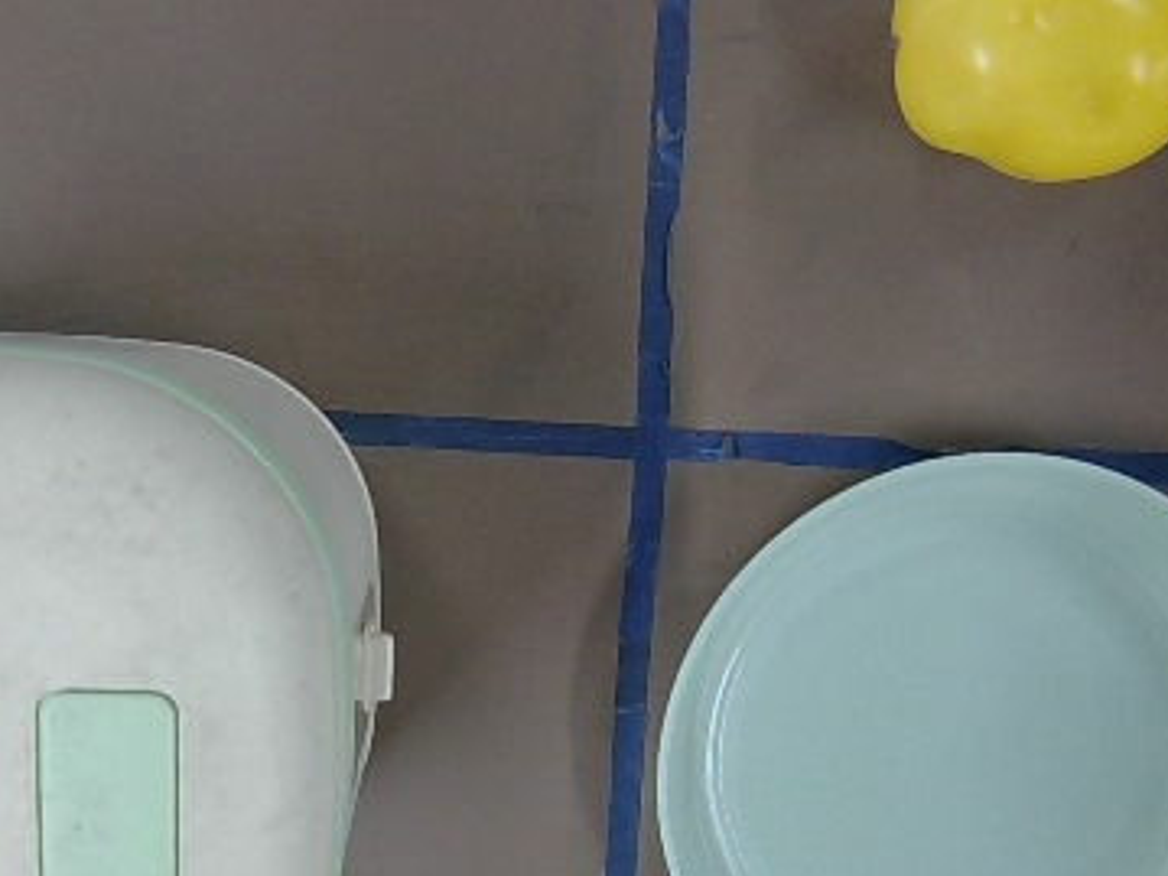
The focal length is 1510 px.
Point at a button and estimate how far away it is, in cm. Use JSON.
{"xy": [105, 740], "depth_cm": 28.4}
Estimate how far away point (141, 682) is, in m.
0.284
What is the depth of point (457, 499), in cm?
46.4
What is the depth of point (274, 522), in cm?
29.3
